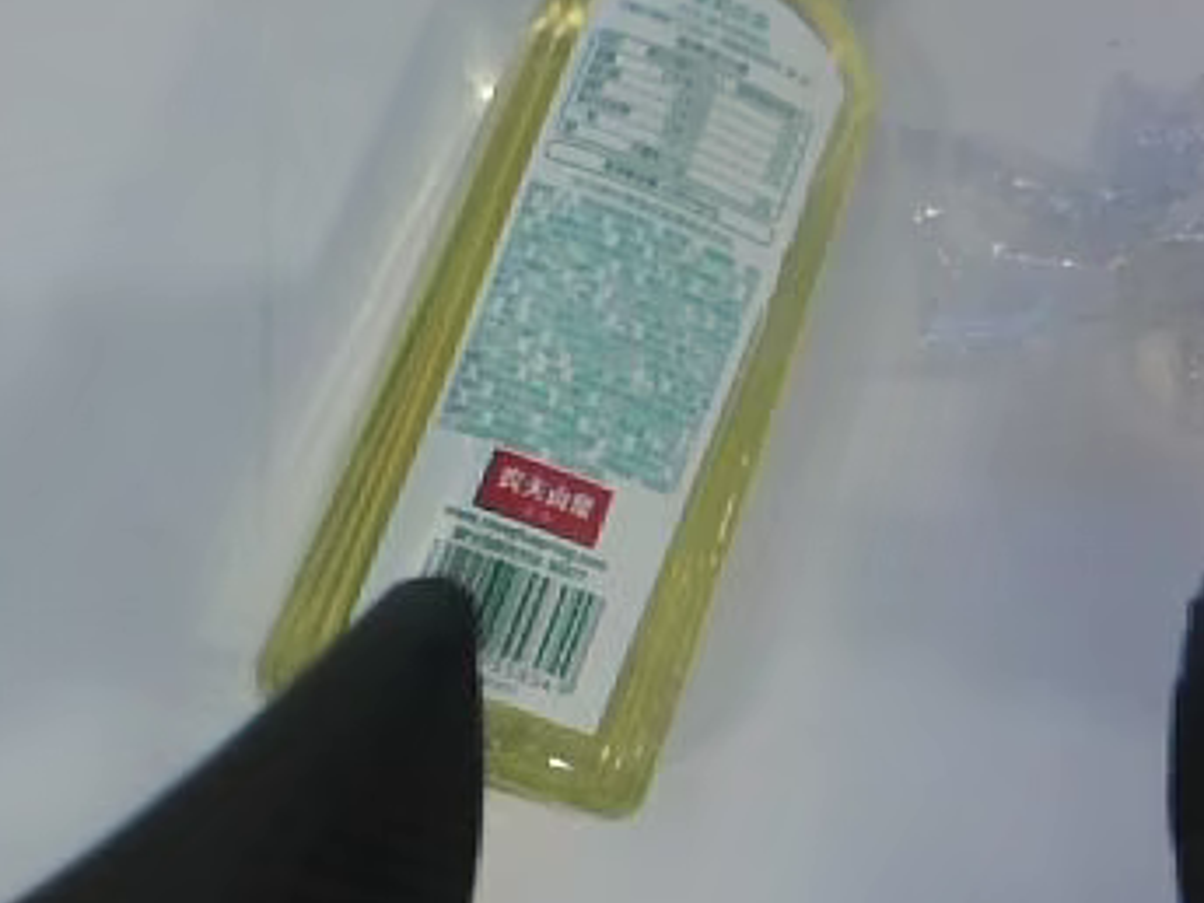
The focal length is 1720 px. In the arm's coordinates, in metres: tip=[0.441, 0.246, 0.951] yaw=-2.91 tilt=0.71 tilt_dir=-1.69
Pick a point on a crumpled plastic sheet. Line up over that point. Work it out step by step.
Crumpled plastic sheet: pixel (1149, 211)
Going straight down, the gripper lands at: (555, 751)
Gap right in the picture ≈ 0.126 m
Gap up in the picture ≈ 0.109 m
Picture right, in the arm's axes = (cos(yaw), sin(yaw)) = (cos(-2.91), sin(-2.91)) = (-0.973, -0.230)
Picture up, in the arm's axes = (-sin(yaw), cos(yaw)) = (0.230, -0.973)
Move = gap right · picture right + gap up · picture up = 0.126 · (-0.973, -0.230) + 0.109 · (0.230, -0.973) = (-0.098, -0.135) m
New position = tip + move = (0.441, 0.246) + (-0.098, -0.135) = (0.343, 0.111) m
Distance to move = √((-0.098)² + (-0.135)²) = 0.167 m
Lined up before the move (within 0.02 m)? 0.167 ≥ 0.02, so no
